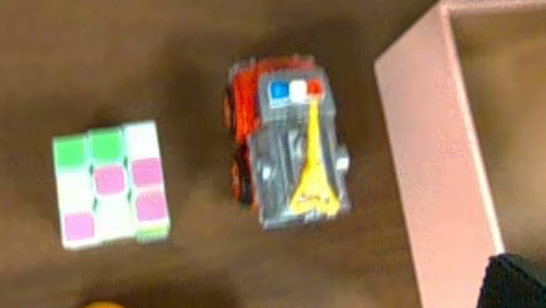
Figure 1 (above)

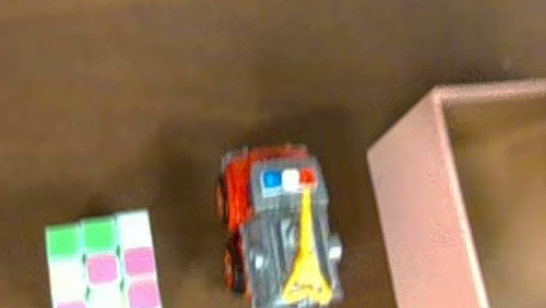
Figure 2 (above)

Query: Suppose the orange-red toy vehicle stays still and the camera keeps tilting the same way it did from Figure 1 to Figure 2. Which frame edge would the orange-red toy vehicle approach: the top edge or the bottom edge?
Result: The bottom edge
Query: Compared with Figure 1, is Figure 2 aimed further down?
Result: No
